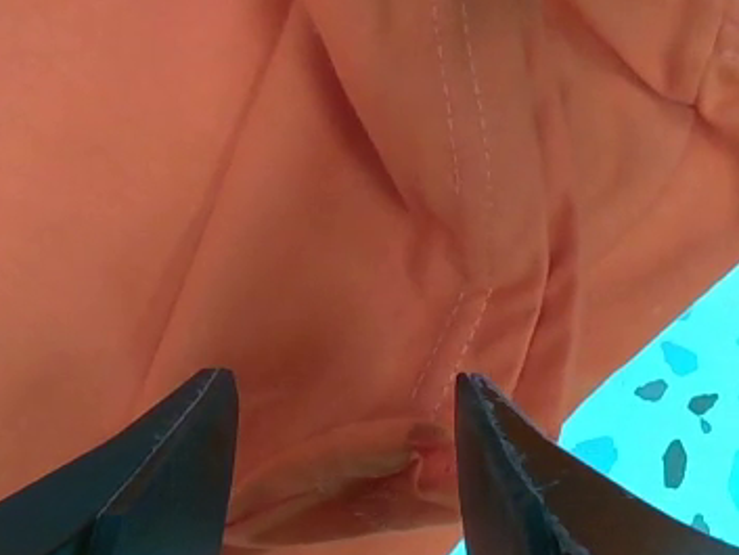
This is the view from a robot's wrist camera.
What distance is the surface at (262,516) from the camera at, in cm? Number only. 17.4
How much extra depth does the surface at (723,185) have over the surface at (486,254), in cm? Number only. 3.4
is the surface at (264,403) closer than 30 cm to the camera Yes
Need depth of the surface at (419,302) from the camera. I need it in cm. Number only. 18.5
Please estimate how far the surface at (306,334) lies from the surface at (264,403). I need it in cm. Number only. 1.8
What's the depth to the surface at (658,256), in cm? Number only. 20.3
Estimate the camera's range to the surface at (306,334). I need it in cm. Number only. 18.1
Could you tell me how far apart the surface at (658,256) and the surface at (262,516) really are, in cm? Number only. 11.4
